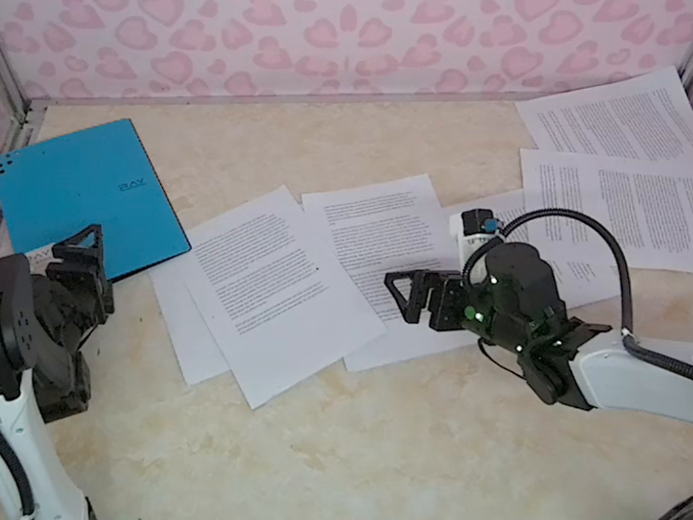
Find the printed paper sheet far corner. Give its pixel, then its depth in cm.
(575, 120), 120.6 cm
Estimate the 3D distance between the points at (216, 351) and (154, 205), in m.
0.289
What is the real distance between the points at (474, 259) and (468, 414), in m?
0.229
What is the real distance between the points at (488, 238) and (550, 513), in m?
0.332
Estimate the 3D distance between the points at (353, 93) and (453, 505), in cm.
70.3
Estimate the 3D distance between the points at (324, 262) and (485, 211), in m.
0.284
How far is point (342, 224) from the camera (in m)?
1.064
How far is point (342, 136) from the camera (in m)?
1.188
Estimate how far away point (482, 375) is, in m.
0.913
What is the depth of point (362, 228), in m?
1.061
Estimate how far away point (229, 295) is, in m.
0.988
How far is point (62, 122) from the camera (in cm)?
121.2
